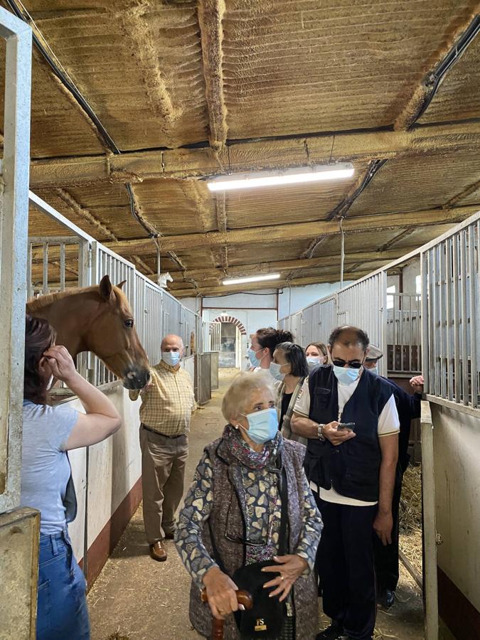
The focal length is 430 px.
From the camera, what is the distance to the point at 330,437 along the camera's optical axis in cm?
203

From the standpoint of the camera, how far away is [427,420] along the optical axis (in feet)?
6.57

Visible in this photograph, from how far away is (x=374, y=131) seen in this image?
3752mm

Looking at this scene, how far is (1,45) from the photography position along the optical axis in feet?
7.63

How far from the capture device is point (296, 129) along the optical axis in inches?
143

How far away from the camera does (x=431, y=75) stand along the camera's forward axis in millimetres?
2863

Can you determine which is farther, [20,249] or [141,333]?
[141,333]

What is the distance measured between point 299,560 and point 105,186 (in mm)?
4120

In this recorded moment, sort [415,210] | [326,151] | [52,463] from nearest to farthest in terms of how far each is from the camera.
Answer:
[52,463] < [326,151] < [415,210]

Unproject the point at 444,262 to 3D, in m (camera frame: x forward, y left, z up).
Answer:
(2.62, -1.25, 0.35)

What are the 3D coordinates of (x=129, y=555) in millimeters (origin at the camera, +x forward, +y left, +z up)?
(3051, 793, -1684)

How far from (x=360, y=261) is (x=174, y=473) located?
869 centimetres

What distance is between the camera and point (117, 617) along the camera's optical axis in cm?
237

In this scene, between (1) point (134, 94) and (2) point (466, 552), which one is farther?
(1) point (134, 94)

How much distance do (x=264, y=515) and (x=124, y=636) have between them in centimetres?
146

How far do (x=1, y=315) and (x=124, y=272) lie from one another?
2747mm

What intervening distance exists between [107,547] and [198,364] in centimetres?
675

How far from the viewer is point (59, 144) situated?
139 inches

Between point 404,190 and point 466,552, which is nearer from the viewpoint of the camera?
point 466,552

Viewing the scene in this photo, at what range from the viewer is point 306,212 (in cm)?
627

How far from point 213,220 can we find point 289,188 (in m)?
1.42

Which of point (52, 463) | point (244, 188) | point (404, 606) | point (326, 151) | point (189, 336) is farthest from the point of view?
point (189, 336)

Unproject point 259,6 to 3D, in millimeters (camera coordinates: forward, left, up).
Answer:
(2186, -102, 1603)
